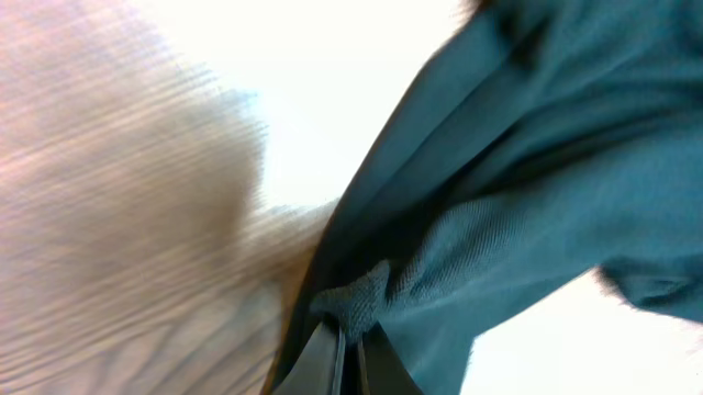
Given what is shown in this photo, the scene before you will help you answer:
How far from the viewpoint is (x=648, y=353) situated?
0.839 feet

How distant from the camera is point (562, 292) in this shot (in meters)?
0.223

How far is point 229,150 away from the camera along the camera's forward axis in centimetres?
16.7

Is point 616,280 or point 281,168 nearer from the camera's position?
point 281,168

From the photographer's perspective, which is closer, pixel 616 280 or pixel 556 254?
pixel 556 254

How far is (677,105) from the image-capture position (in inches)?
7.95

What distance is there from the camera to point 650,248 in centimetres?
21.9

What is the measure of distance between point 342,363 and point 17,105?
6.67 inches

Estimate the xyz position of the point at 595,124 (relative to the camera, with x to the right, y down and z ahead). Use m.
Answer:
(0.134, -0.041, 0.195)

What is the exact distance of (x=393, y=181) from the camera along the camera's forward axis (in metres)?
0.186

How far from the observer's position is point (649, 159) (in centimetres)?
19.6

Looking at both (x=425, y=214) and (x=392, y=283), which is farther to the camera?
(x=425, y=214)

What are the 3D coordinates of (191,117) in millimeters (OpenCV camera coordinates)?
(-73, -37, 161)

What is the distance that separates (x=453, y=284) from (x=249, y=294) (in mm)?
101

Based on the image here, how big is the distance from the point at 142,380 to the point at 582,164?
0.821ft

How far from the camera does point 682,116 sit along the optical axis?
7.93 inches

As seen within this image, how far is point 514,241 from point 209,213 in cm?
15.2

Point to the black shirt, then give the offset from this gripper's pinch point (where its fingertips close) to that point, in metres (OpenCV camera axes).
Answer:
[516, 209], offset (0.084, -0.028, 0.085)
